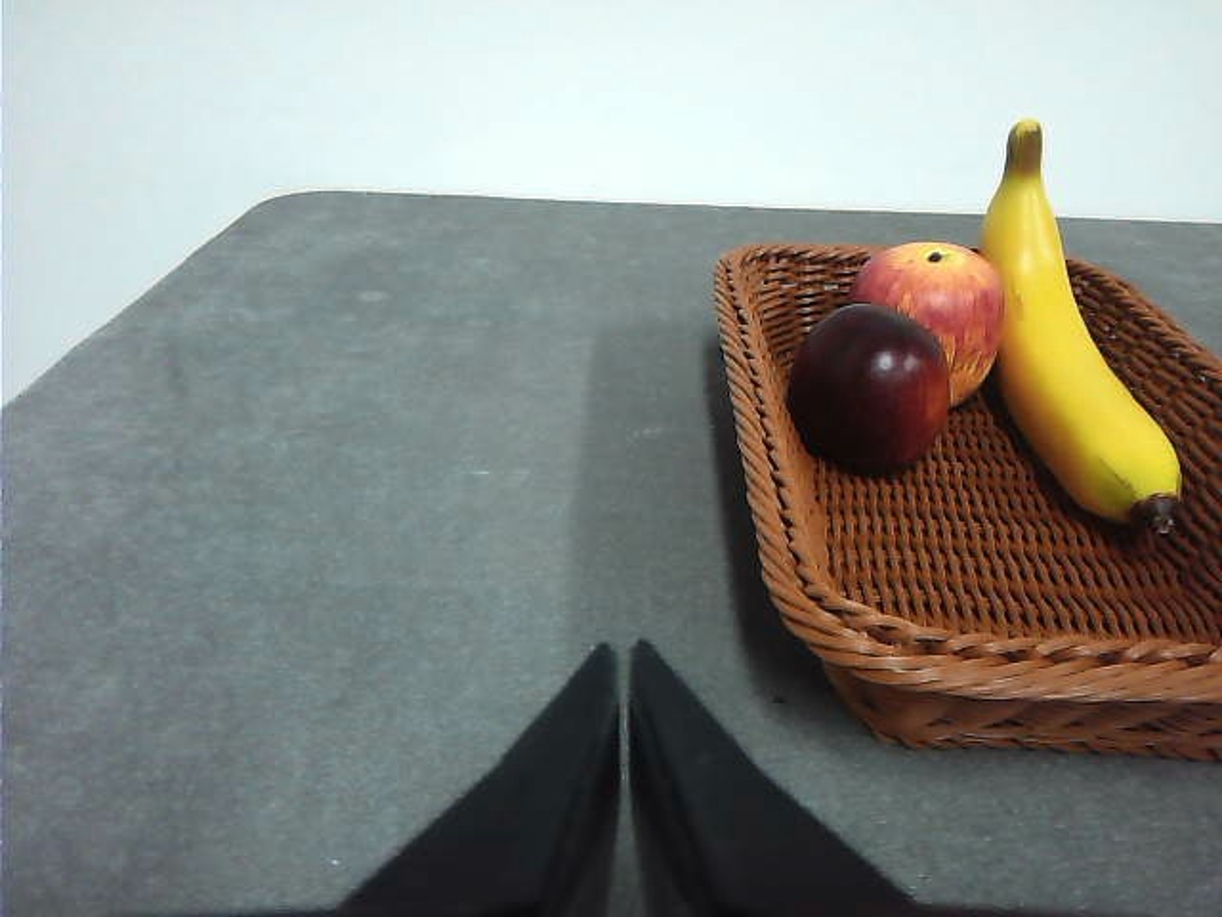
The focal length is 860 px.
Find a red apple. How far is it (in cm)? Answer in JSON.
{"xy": [936, 281], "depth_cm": 36.9}
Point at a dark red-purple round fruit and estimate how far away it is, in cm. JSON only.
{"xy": [871, 377], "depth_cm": 32.9}
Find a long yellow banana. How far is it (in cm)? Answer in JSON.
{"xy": [1075, 411], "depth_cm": 33.8}
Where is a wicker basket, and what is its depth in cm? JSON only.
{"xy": [974, 612], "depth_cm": 29.2}
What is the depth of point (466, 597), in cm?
30.2
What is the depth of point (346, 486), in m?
0.355
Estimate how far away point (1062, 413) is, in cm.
34.4
